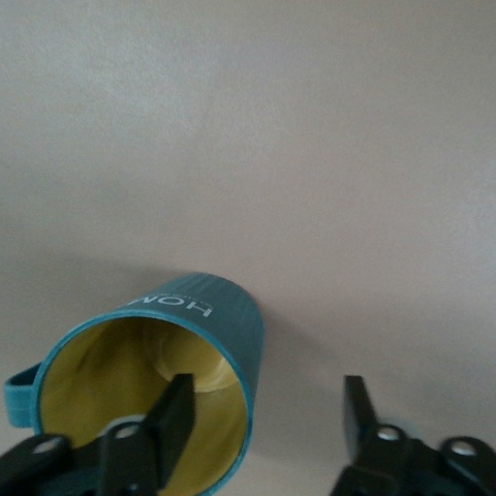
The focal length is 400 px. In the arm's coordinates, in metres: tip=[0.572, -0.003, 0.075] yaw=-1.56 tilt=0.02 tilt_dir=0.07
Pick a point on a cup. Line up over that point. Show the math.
Cup: at (197, 326)
Where the gripper would land: (279, 337)
Gap right in the image ≈ -0.026 m
Gap up in the image ≈ 0.033 m
Image right, in the arm's axes = (cos(yaw), sin(yaw)) = (cos(-1.56), sin(-1.56)) = (0.011, -1.000)
Image up, in the arm's axes = (-sin(yaw), cos(yaw)) = (1.000, 0.011)
Move = gap right × image right + gap up × image up = -0.026 × (0.011, -1.000) + 0.033 × (1.000, 0.011) = (0.033, 0.026) m
New position = tip + move = (0.572, -0.003) + (0.033, 0.026) = (0.605, 0.023) m
Distance to move = √(0.033² + 0.026²) = 0.042 m
Lined up before moving (within 0.02 m)? 0.042 ≥ 0.02, so no
